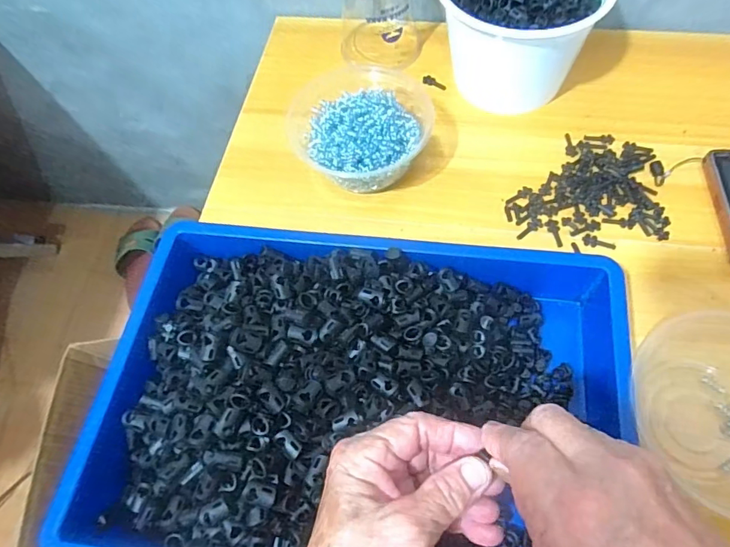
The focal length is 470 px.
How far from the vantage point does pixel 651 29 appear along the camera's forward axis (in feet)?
1.745

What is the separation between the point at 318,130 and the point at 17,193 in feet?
3.929

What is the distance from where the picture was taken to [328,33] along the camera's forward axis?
589 mm

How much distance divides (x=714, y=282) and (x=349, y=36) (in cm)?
48.5

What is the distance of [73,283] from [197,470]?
38.18 inches

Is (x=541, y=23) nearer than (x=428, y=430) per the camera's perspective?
No

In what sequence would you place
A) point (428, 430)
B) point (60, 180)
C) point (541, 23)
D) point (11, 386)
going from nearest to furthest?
point (428, 430), point (541, 23), point (11, 386), point (60, 180)

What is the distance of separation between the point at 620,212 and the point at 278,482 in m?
0.374

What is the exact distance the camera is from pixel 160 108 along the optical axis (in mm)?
822

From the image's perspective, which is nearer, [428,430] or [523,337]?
[428,430]

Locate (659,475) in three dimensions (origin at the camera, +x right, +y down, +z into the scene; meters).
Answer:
(0.128, 0.088, 0.192)

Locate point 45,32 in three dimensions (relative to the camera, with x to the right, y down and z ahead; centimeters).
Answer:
(-45.2, -34.5, 71.2)

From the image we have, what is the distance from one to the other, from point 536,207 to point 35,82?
2.769 feet

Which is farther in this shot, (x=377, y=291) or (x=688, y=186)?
(x=688, y=186)

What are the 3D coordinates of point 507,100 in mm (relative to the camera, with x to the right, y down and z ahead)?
(154, -186, 490)

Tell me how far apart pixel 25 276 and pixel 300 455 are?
104.8cm

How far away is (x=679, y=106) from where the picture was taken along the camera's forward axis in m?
0.483

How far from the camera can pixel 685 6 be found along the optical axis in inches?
19.86

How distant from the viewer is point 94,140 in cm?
94.2

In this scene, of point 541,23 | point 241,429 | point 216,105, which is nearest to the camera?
point 241,429

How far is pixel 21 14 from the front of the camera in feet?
2.263

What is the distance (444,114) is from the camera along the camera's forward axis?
20.01 inches

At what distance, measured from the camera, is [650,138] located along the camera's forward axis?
0.462 m
